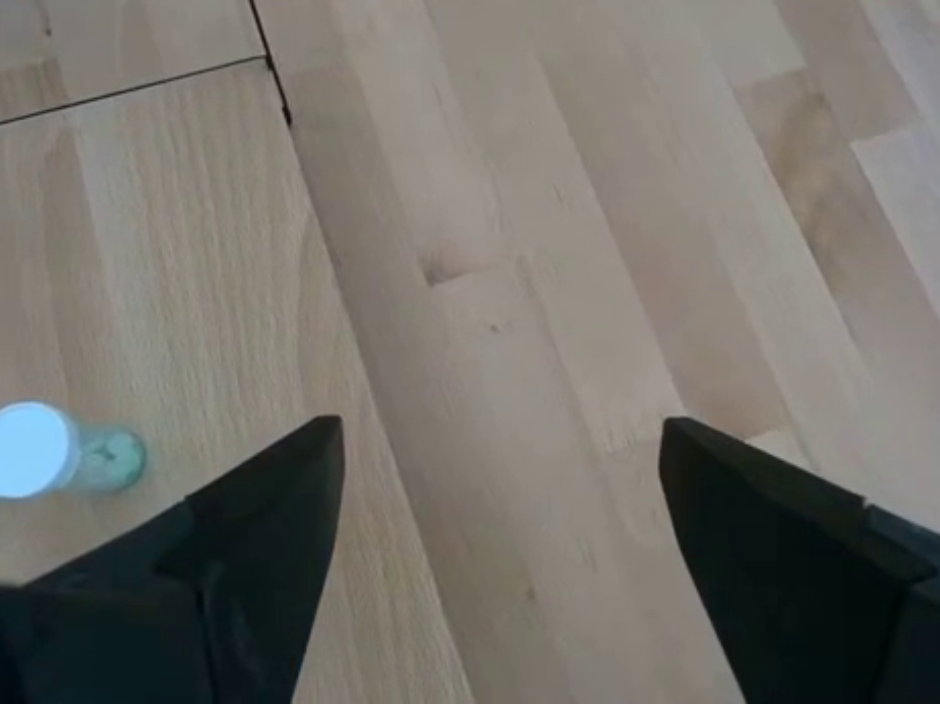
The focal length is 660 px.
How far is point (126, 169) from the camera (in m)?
0.269
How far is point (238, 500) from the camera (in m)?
0.074
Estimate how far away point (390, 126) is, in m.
0.331
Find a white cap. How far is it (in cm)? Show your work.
Location: (27, 439)
Edges: (25, 402), (25, 496)
Span in the image = 496 - 402 = 94 px
Actual span ≈ 2.6 cm
Depth = focal length * actual span / span in the image = 660 * 2.6 / 94 = 18.3 cm
